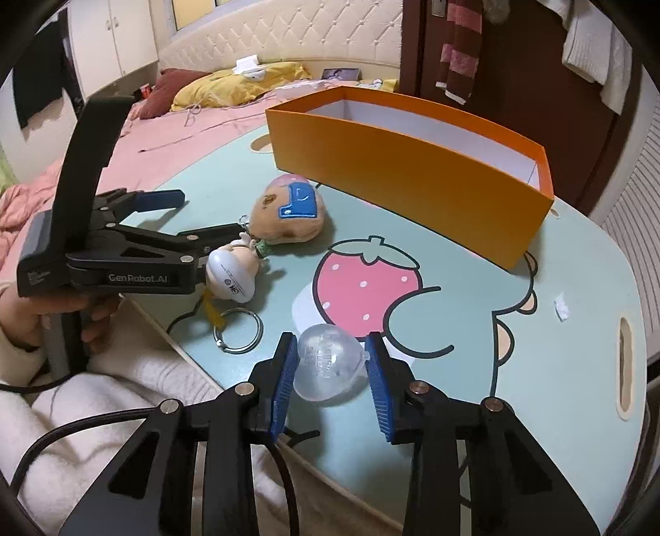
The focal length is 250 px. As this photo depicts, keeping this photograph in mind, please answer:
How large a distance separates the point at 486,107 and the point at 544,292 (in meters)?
0.744

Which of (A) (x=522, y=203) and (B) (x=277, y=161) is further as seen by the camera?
(B) (x=277, y=161)

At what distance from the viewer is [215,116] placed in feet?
2.150

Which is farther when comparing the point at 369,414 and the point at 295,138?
the point at 295,138

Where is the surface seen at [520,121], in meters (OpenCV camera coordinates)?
(0.584, -0.472, 0.500)

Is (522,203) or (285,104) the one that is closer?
(522,203)

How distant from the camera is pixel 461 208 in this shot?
0.146m

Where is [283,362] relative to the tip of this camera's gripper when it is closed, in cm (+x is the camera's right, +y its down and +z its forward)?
(-1.8, -0.4, -3.7)

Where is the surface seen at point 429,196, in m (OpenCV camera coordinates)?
(0.068, -0.054, 0.158)

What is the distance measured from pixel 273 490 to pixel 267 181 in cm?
24.4

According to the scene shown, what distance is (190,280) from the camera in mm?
112

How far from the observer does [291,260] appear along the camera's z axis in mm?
167

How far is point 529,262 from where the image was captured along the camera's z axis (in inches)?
6.14

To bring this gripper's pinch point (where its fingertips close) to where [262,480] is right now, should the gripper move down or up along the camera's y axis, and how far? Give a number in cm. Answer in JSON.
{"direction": "down", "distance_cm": 6.2}

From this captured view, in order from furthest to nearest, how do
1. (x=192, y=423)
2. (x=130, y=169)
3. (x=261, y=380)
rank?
(x=130, y=169)
(x=261, y=380)
(x=192, y=423)

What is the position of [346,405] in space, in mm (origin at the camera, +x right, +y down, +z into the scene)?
(9, 62, 112)

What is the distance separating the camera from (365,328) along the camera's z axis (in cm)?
13.6

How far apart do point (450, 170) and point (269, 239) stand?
12.2cm

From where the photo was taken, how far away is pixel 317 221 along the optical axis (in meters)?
0.158

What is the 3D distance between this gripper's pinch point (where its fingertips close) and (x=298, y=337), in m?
0.018

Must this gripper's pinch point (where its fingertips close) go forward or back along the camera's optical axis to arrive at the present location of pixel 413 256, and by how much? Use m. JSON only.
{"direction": "forward", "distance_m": 0.035}

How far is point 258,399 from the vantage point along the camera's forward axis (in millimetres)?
73

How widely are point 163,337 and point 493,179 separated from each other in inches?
8.74

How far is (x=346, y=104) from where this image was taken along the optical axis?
0.261m

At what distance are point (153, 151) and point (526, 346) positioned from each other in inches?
34.51

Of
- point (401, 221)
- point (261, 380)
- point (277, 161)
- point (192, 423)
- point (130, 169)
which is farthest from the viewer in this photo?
point (130, 169)

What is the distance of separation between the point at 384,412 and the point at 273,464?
6.7 centimetres
